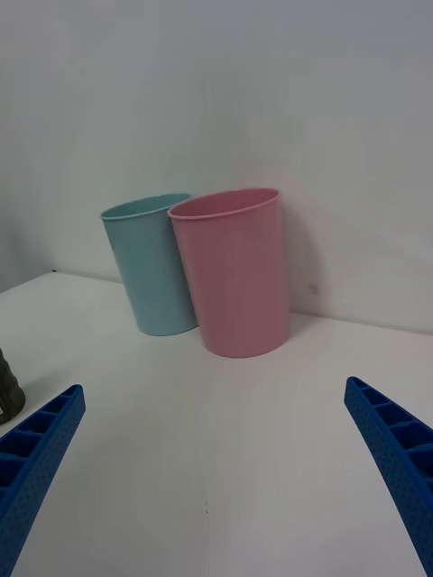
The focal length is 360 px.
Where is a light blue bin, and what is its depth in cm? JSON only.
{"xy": [143, 243], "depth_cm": 55.2}
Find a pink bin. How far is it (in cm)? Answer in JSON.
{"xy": [232, 257], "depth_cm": 46.0}
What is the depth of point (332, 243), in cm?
53.3
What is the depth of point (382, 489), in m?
0.311
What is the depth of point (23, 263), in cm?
115.1
